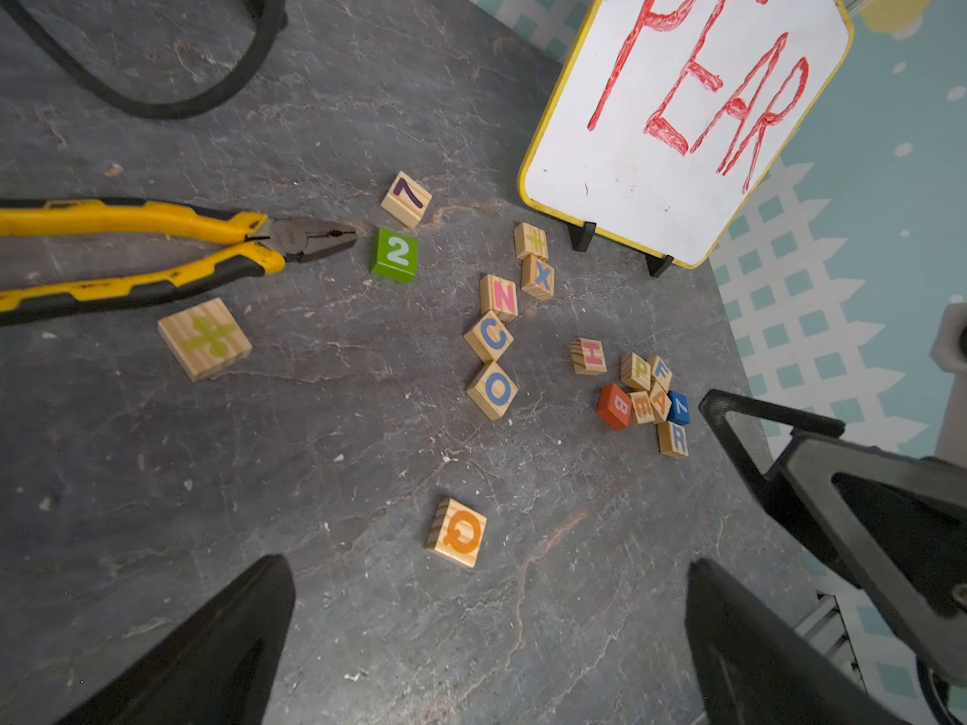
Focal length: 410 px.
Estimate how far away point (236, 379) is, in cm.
21.8
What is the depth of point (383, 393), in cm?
26.4
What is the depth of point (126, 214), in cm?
19.9
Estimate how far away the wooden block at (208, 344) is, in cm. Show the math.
True span ≈ 3.3 cm
Endpoints: (187, 309), (223, 369)
Span in pixels = √((223 − 187)² + (369 − 309)²) = 70 px
Depth = focal length × true span ÷ span in pixels = 410 × 3.3 ÷ 70 = 19.3 cm
